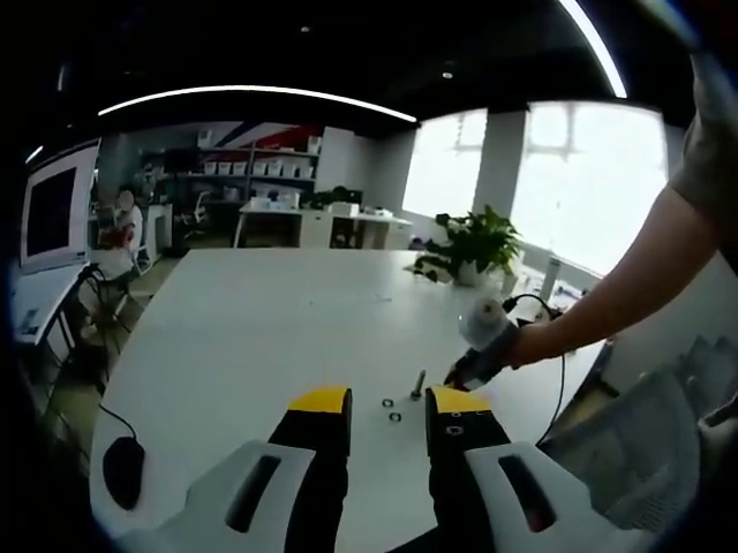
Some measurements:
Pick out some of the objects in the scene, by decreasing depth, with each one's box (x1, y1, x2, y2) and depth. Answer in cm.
1. white storage bin: [308, 136, 322, 154]; 454.8 cm
2. white storage bin: [268, 160, 283, 176]; 437.6 cm
3. white storage bin: [253, 161, 266, 176]; 423.5 cm
4. white storage bin: [329, 202, 360, 217]; 308.1 cm
5. green potted plant: [414, 205, 520, 286]; 95.5 cm

